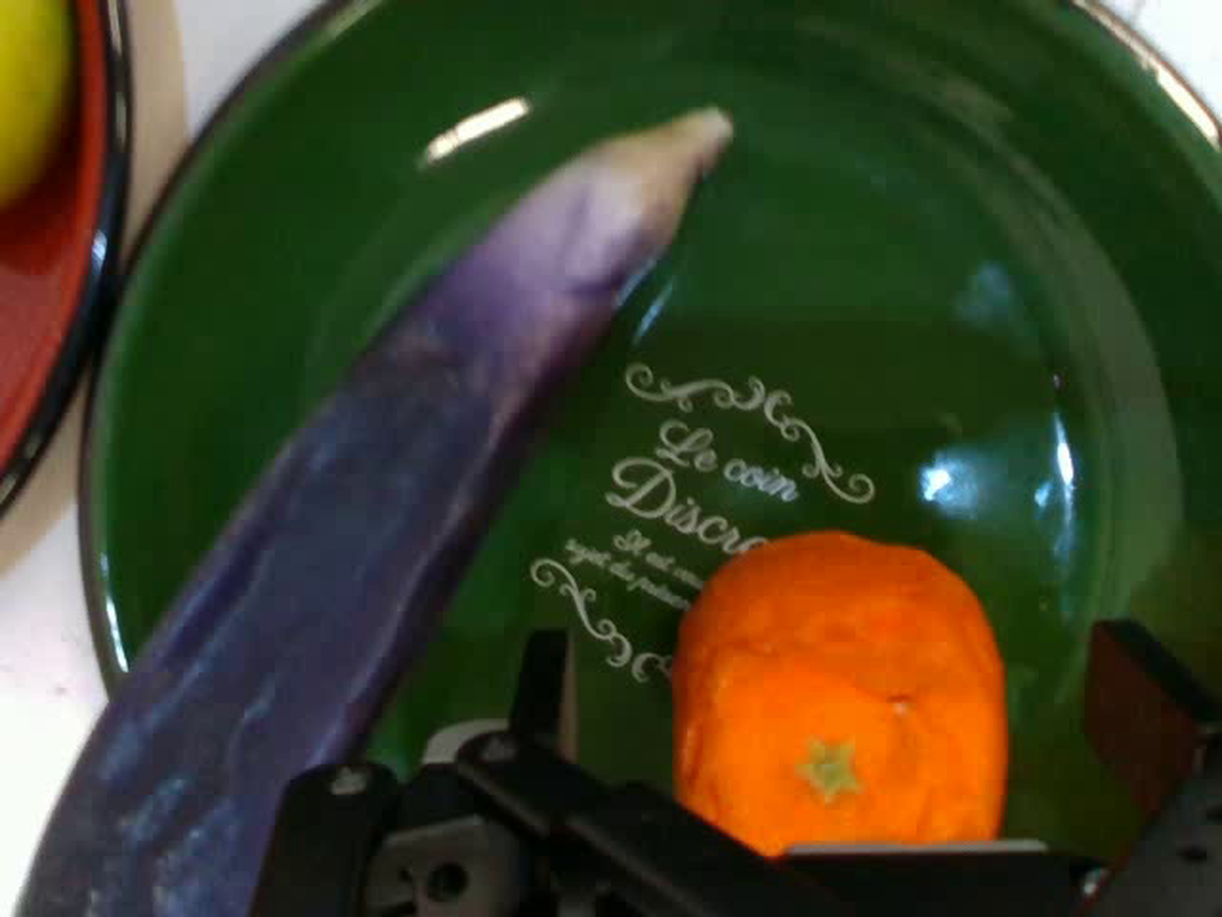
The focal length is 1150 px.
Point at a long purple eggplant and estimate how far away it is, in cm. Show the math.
Position in the image: (403, 518)
Edge pixels: (279, 454), (457, 572)
Size in the image = √((457 − 279)² + (572 − 454)²) = 214 px
Real size ≈ 3.6 cm
Distance = focal length × real size ÷ size in the image = 1150 × 3.6 ÷ 214 = 19.3 cm
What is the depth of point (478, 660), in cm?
24.4
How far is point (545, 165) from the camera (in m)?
0.234
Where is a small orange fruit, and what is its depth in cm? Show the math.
Position in the image: (841, 677)
Edge pixels: (672, 697), (1006, 687)
Size in the image = √((1006 − 672)² + (697 − 687)²) = 334 px
Real size ≈ 5.5 cm
Distance = focal length × real size ÷ size in the image = 1150 × 5.5 ÷ 334 = 18.9 cm
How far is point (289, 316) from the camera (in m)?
0.237
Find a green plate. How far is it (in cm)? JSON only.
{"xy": [955, 230], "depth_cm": 22.4}
